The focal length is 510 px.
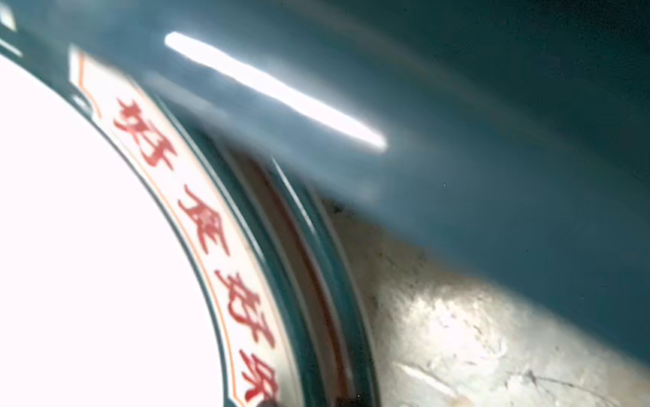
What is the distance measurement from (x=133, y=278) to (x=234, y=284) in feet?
0.077

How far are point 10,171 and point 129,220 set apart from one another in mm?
29

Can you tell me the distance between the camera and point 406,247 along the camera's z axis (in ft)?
0.359

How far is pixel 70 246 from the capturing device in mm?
112

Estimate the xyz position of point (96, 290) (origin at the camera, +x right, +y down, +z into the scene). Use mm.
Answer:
(-52, 18, 117)

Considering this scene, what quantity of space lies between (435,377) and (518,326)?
0.88 inches

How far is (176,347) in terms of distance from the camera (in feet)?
0.393

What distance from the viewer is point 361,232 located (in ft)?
0.361

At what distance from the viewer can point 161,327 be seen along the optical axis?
0.118m

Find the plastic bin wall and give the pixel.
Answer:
(577, 86)

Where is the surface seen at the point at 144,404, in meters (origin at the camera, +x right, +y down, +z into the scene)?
(-0.044, 0.045, 0.129)

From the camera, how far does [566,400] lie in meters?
0.115

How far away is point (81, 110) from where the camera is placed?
96mm

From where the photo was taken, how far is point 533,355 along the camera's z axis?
0.370 feet
